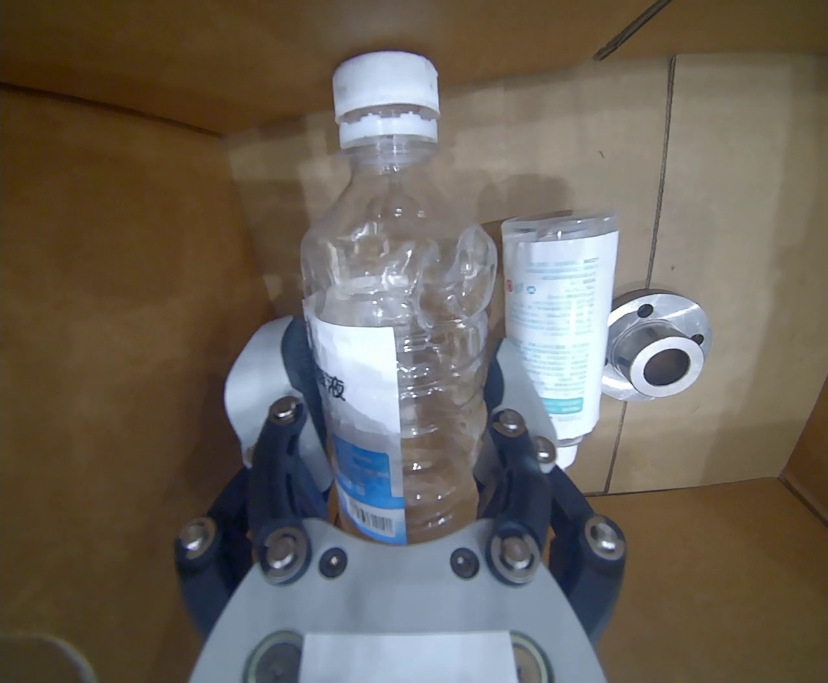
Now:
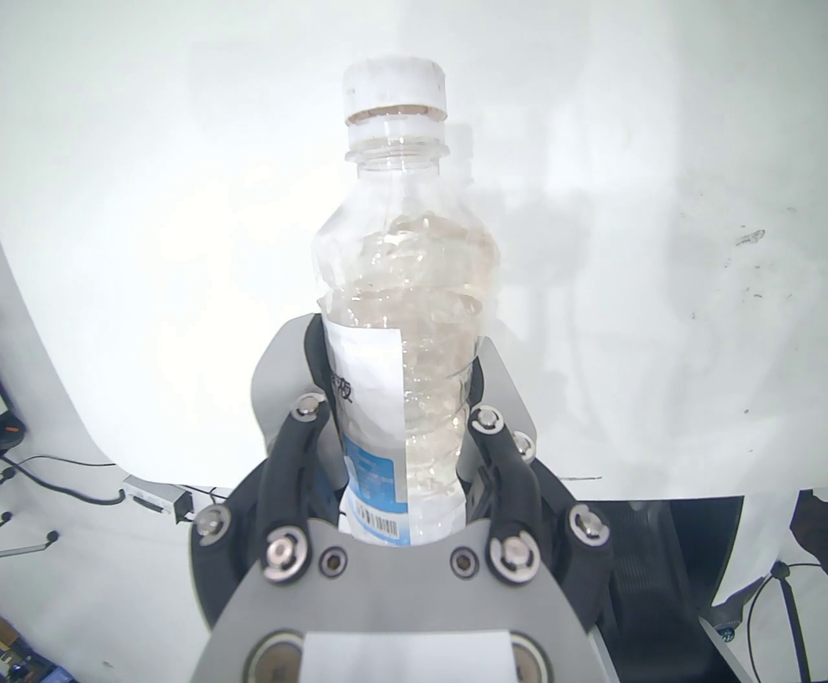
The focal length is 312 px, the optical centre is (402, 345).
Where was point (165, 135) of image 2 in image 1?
out of view
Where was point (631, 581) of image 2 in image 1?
hidden
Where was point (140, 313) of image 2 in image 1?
out of view
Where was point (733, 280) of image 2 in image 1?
hidden
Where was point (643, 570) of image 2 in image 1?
hidden
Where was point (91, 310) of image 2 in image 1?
out of view
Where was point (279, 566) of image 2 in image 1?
on the gripper
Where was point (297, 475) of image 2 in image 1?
on the gripper
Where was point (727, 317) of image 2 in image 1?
hidden
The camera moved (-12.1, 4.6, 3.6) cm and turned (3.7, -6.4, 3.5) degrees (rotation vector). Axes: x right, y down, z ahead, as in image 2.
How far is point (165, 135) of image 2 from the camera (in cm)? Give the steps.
In image 1: out of view, so can't triangulate
Depth by eye ~ 14.4 cm
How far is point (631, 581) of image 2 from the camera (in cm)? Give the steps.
In image 1: hidden, so can't triangulate
Depth by eye ~ 49.6 cm
